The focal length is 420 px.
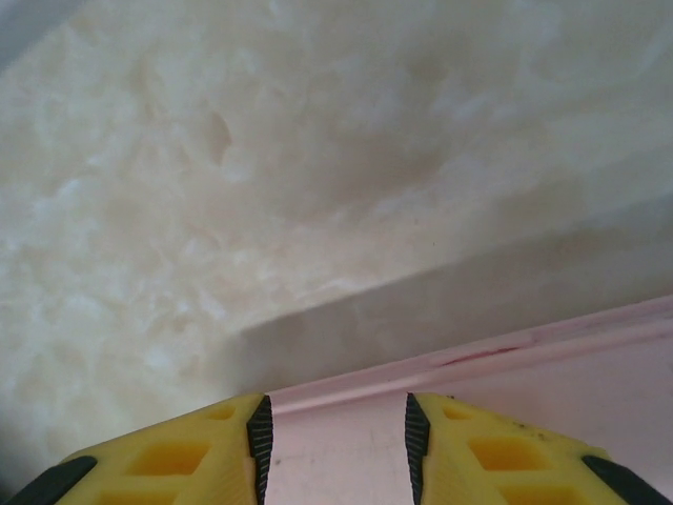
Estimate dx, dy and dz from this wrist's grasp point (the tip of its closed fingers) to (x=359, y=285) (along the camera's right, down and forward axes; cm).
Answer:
(0.7, -2.6, 4.3)

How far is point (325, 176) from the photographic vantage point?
0.456ft

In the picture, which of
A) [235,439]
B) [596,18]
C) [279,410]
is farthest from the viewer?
[279,410]

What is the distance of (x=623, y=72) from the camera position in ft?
0.348

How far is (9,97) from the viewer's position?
0.199m

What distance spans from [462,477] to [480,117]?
97 mm

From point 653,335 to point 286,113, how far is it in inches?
5.02

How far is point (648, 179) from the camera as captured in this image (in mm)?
105

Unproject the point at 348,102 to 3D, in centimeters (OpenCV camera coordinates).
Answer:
(0.4, -5.0, 13.4)

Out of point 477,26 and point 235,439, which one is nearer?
point 235,439

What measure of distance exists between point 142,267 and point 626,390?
17.3 cm

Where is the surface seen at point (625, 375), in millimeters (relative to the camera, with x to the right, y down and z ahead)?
(77, 32, 109)

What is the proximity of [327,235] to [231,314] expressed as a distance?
4.9 cm

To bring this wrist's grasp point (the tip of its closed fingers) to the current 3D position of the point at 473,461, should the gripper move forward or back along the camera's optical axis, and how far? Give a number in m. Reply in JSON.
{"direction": "back", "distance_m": 0.031}

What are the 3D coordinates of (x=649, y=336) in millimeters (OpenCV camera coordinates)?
(82, 21, 107)

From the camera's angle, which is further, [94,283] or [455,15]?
[94,283]

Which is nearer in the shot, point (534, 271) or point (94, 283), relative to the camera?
point (534, 271)

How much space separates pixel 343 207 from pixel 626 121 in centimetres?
8.1

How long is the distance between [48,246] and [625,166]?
0.230 metres

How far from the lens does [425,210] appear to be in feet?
0.417

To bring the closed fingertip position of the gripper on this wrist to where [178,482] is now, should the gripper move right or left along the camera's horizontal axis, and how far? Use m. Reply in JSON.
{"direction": "left", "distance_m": 0.023}

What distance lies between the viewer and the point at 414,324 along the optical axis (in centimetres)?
13.0

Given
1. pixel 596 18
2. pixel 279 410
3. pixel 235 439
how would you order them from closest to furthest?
pixel 235 439
pixel 596 18
pixel 279 410

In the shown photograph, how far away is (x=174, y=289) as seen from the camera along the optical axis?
6.55 inches

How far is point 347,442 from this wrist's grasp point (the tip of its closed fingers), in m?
0.056

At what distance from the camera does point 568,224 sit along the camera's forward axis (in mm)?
113

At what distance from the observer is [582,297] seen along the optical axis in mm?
112
